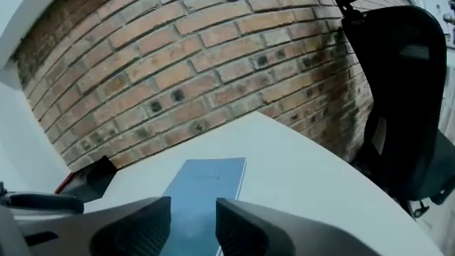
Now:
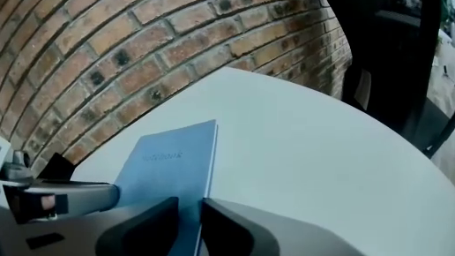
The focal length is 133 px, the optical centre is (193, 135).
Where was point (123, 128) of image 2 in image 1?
[167, 148]
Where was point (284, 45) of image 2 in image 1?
[309, 93]
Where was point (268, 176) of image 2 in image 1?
[273, 198]
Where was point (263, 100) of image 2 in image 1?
[280, 147]
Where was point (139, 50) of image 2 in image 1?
[192, 92]
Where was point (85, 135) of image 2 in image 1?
[135, 147]
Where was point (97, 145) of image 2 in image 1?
[142, 157]
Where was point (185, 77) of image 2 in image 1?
[223, 116]
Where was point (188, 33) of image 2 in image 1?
[230, 82]
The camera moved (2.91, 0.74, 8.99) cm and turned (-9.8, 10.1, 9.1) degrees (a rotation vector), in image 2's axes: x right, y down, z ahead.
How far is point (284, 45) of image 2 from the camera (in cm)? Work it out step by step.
Match in image 1: (309, 93)
Lens distortion: too large to triangulate
Depth ≈ 35.4 cm
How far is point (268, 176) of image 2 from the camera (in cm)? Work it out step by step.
Match in image 1: (273, 198)
Lens distortion: too large to triangulate
Depth ≈ 10.2 cm
